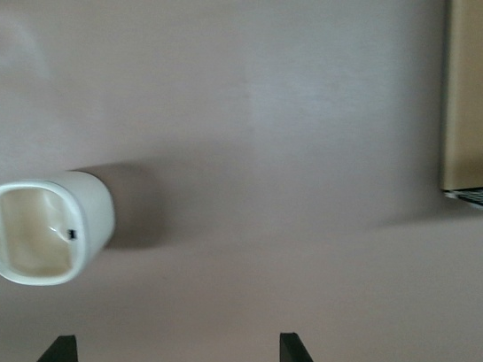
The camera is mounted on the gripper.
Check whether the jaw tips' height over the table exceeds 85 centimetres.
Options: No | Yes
No
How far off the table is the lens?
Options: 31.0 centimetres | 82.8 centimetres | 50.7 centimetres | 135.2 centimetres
50.7 centimetres
